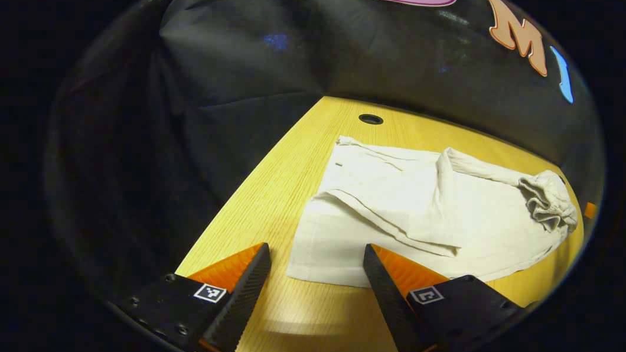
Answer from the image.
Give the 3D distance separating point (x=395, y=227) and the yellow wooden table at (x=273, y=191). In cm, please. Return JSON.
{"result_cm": 14.5}

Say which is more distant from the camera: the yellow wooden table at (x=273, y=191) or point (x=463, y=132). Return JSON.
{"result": "point (x=463, y=132)"}

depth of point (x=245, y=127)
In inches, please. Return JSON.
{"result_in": 19.0}

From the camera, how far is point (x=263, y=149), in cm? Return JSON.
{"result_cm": 53.8}

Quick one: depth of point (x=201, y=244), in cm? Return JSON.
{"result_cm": 15.8}

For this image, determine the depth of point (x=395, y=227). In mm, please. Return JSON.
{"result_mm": 168}

